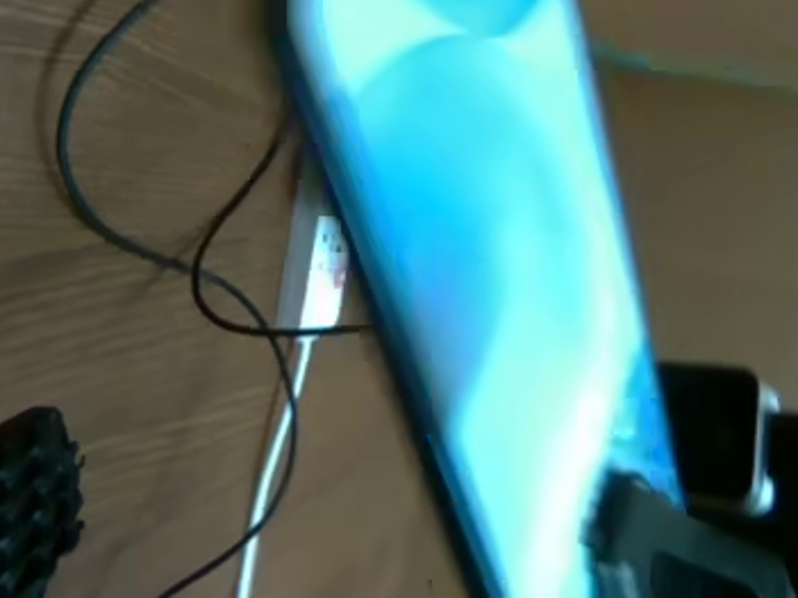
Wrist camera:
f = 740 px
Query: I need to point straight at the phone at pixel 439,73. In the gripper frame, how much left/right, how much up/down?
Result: Right 0.002 m and up 0.040 m.
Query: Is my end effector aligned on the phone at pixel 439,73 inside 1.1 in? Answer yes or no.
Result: No.
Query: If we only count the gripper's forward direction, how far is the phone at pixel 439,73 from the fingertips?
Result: 0.032 m.
